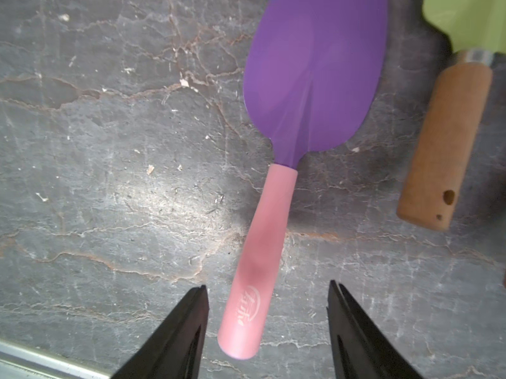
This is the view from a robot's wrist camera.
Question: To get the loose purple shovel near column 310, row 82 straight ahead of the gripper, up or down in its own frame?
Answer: up

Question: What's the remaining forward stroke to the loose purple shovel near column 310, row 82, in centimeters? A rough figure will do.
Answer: 7 cm

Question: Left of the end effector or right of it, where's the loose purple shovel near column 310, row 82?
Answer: right

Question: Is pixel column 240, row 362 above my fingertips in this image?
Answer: no

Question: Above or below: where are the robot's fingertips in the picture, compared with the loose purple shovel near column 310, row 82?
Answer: below

